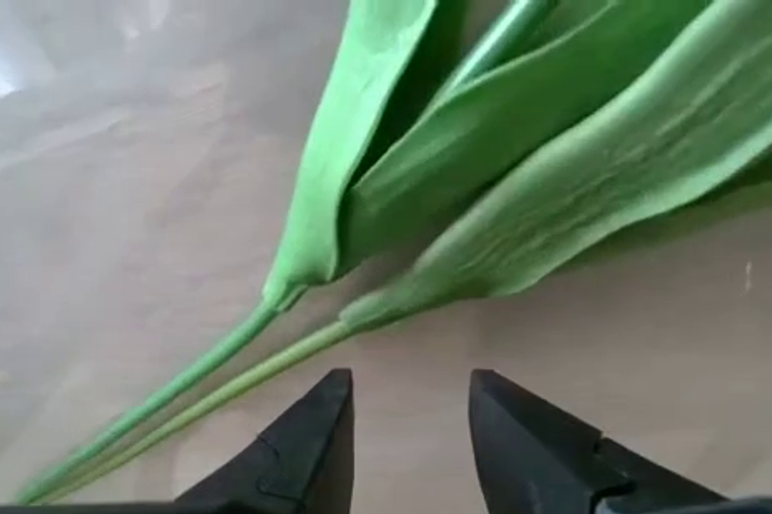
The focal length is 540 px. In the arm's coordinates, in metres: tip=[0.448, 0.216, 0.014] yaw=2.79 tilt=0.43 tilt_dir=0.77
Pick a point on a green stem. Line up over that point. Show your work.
Green stem: pixel (336, 331)
Going straight down, the gripper lands at: (432, 339)
Error right in the picture ≈ -0.022 m
Error up in the picture ≈ -0.001 m
Picture right, in the arm's axes = (cos(yaw), sin(yaw)) = (cos(2.79), sin(2.79)) = (-0.939, 0.344)
Picture up, in the arm's axes = (-sin(yaw), cos(yaw)) = (-0.344, -0.939)
Move = error right × picture right + error up × picture up = -0.022 × (-0.939, 0.344) + (-0.001) × (-0.344, -0.939) = (0.021, -0.007) m
New position = tip + move = (0.448, 0.216) + (0.021, -0.007) = (0.469, 0.209) m
Distance to move = √(0.021² + (-0.007)²) = 0.022 m
Lined up already (within 0.02 m)? 0.022 ≥ 0.02, so no
